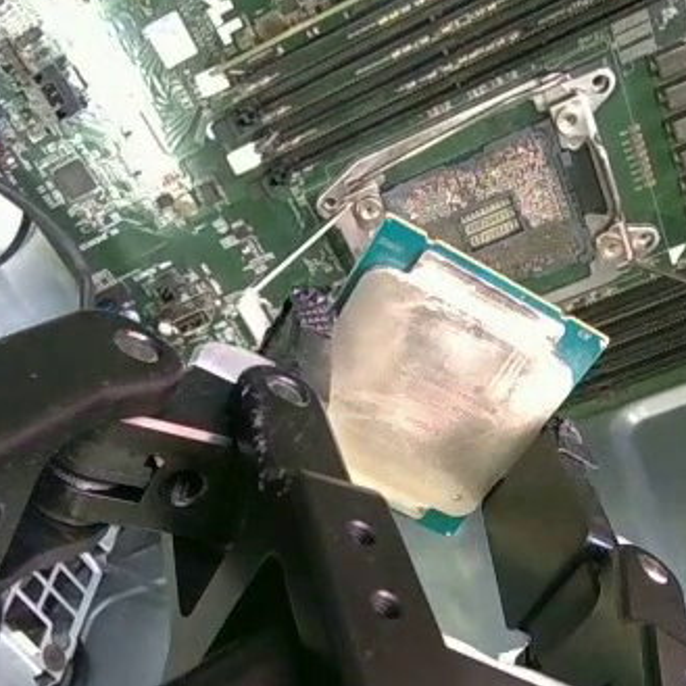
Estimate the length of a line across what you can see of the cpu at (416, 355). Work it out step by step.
Physical span ≈ 4.4 cm
Opposite edges: (340, 292), (526, 447)
Span in pixels = √((526 - 340)² + (447 - 292)²) = 242 px
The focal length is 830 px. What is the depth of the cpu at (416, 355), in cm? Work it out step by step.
Depth = focal length × physical span / span in pixels = 830 × 4.4 / 242 = 15.1 cm
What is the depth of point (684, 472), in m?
0.289
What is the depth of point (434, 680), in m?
0.073
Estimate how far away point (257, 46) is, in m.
0.247
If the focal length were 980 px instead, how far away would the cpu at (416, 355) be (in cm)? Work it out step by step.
Depth = focal length × physical span / span in pixels = 980 × 4.4 / 242 = 17.8 cm
